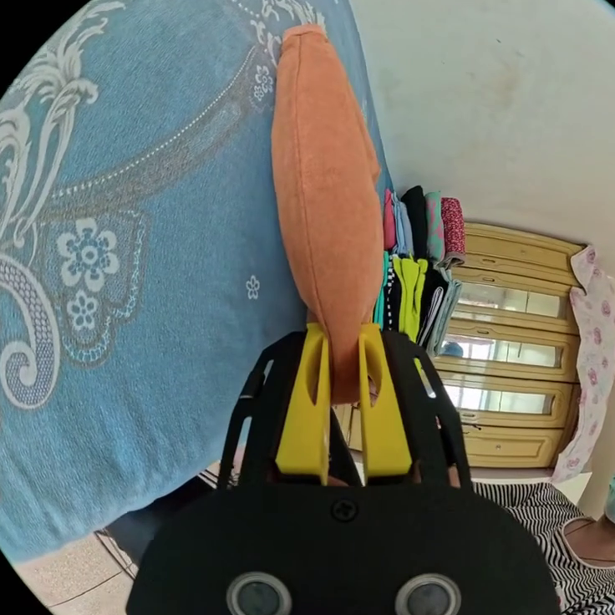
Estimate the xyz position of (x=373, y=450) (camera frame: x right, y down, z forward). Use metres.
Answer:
(0.019, 0.043, 0.060)

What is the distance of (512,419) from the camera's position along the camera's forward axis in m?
1.158

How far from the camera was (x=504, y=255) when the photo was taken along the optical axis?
1304 mm

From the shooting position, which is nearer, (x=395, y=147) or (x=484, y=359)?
(x=395, y=147)

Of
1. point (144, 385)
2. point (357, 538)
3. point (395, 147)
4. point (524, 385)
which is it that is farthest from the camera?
point (524, 385)

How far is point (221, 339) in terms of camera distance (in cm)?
19.4

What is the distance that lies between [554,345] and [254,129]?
208.7 cm

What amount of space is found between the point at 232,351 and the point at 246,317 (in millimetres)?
36

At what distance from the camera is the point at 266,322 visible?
0.834 feet

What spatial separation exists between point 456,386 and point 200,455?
179.2 centimetres

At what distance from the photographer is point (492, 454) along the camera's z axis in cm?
116.3

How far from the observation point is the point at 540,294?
1.160 m

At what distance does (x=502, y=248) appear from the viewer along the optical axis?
131.3 centimetres

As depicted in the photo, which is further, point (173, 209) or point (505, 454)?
point (505, 454)

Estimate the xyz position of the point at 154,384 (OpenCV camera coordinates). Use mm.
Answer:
(-102, 47, 132)

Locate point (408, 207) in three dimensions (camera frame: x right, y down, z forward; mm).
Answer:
(519, -548, 1123)

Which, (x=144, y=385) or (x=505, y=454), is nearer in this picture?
(x=144, y=385)

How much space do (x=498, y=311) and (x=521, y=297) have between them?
8.59 inches

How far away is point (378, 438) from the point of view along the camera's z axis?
0.063m

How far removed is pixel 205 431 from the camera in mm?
166

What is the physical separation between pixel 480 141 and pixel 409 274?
836 millimetres

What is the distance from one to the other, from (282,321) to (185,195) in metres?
0.174

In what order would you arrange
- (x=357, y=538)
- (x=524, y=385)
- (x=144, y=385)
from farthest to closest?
1. (x=524, y=385)
2. (x=144, y=385)
3. (x=357, y=538)
